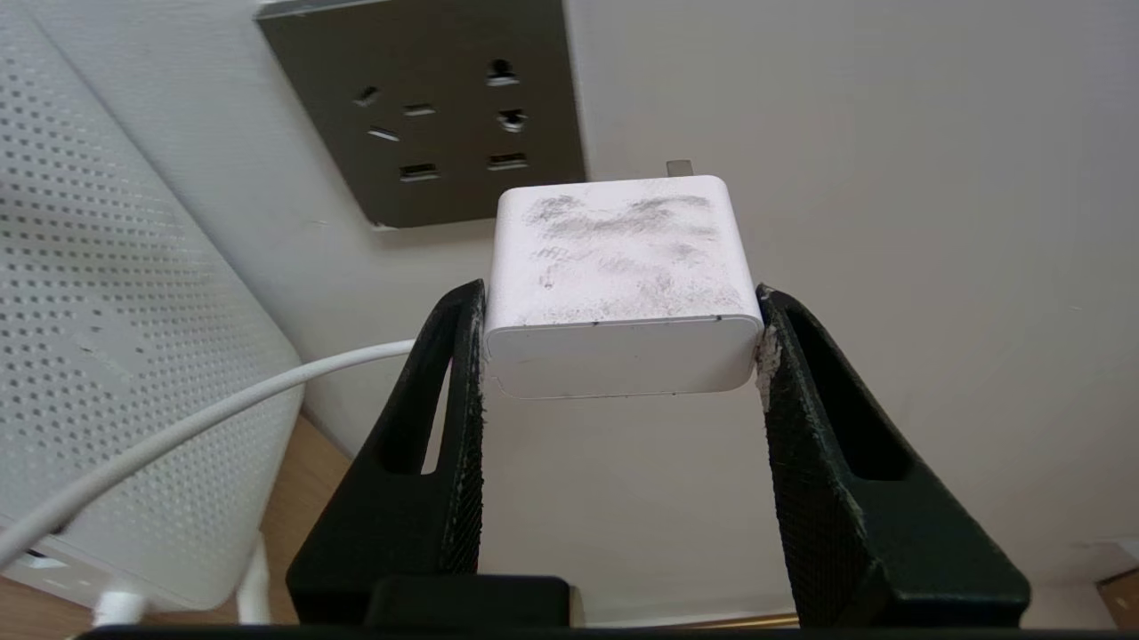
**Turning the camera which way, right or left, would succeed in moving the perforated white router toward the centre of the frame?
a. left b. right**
a. left

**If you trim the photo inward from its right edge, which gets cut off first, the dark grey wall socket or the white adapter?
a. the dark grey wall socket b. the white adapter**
b. the white adapter

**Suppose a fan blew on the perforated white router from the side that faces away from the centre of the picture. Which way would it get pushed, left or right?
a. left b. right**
b. right

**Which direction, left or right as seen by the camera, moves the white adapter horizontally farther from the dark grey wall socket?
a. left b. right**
b. right

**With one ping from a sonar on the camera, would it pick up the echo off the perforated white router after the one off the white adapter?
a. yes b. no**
a. yes

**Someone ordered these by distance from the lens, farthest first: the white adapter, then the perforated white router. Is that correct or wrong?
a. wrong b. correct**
a. wrong

